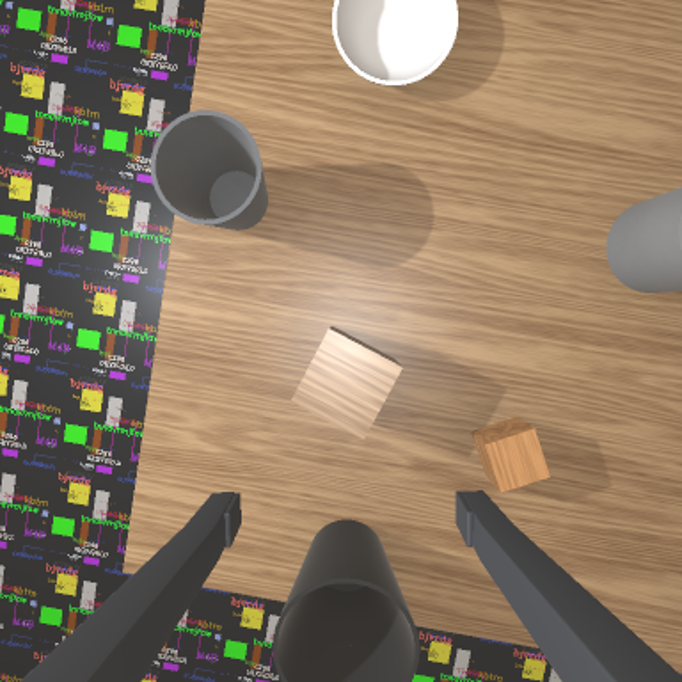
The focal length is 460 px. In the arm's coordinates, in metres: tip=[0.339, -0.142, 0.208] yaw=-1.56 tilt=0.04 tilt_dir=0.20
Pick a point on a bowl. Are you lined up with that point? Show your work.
Bowl: at (395, 38)
Spot straight below the gripper: (348, 411)
Offset right in the image ≈ 0.040 m
Offset up in the image ≈ 0.279 m
Image right, in the arm's axes = (cos(yaw), sin(yaw)) = (cos(-1.56), sin(-1.56)) = (0.011, -1.000)
Image up, in the arm's axes = (-sin(yaw), cos(yaw)) = (1.000, 0.011)
Move = offset right × image right + offset up × image up = 0.040 × (0.011, -1.000) + 0.279 × (1.000, 0.011) = (0.279, -0.037) m
Target = tip + move = (0.339, -0.142) + (0.279, -0.037) = (0.618, -0.179) m
Distance to move = √(0.279² + (-0.037)²) = 0.281 m
Lined up (within 0.02 m)? 0.281 ≥ 0.02, so no
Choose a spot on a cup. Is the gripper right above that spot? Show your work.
Cup: at (345, 613)
Spot straight below the gripper: (348, 411)
Offset right in the image ≈ -0.004 m
Offset up in the image ≈ -0.167 m
Image right, in the arm's axes = (cos(yaw), sin(yaw)) = (cos(-1.56), sin(-1.56)) = (0.011, -1.000)
Image up, in the arm's axes = (-sin(yaw), cos(yaw)) = (1.000, 0.011)
Move = offset right × image right + offset up × image up = -0.004 × (0.011, -1.000) + (-0.167) × (1.000, 0.011) = (-0.167, 0.002) m
Target = tip + move = (0.339, -0.142) + (-0.167, 0.002) = (0.172, -0.140) m
Distance to move = √((-0.167)² + 0.002²) = 0.167 m
Lined up (within 0.02 m)? 0.167 ≥ 0.02, so no
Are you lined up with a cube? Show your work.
Cube: at (347, 382)
Spot straight below the gripper: (348, 411)
Offset right in the image ≈ 0.000 m
Offset up in the image ≈ 0.020 m
Image right, in the arm's axes = (cos(yaw), sin(yaw)) = (cos(-1.56), sin(-1.56)) = (0.011, -1.000)
Image up, in the arm's axes = (-sin(yaw), cos(yaw)) = (1.000, 0.011)
Move = offset right × image right + offset up × image up = 0.000 × (0.011, -1.000) + 0.020 × (1.000, 0.011) = (0.020, 0.000) m
Target = tip + move = (0.339, -0.142) + (0.020, 0.000) = (0.359, -0.142) m
Distance to move = √(0.020² + 0.000²) = 0.02000 m
Lined up (within 0.02 m)? 0.02000 ≥ 0.02, so no
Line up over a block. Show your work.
Block: at (510, 453)
Spot straight below the gripper: (348, 411)
Offset right in the image ≈ 0.119 m
Offset up in the image ≈ -0.036 m
Image right, in the arm's axes = (cos(yaw), sin(yaw)) = (cos(-1.56), sin(-1.56)) = (0.011, -1.000)
Image up, in the arm's axes = (-sin(yaw), cos(yaw)) = (1.000, 0.011)
Move = offset right × image right + offset up × image up = 0.119 × (0.011, -1.000) + (-0.036) × (1.000, 0.011) = (-0.035, -0.119) m
Target = tip + move = (0.339, -0.142) + (-0.035, -0.119) = (0.304, -0.261) m
Distance to move = √((-0.035)² + (-0.119)²) = 0.124 m
Lined up before the move (within 0.02 m)? 0.124 ≥ 0.02, so no
